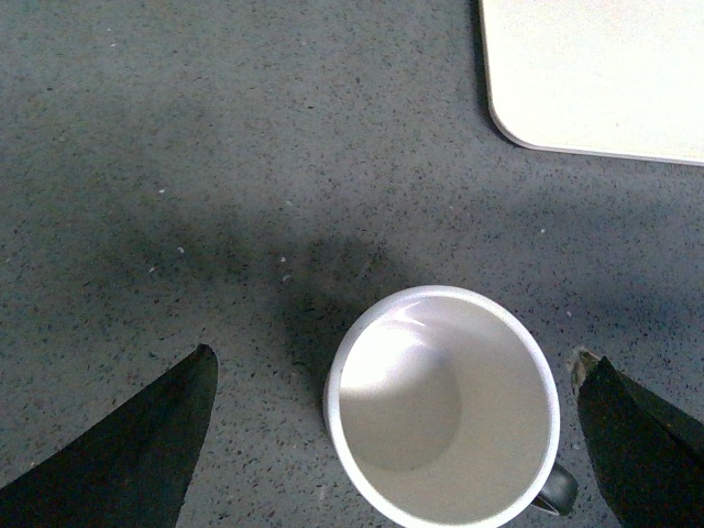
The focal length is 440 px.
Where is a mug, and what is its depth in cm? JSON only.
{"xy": [441, 406], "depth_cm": 24.6}
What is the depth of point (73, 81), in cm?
28.5
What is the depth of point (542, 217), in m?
0.298
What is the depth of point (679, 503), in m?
0.072
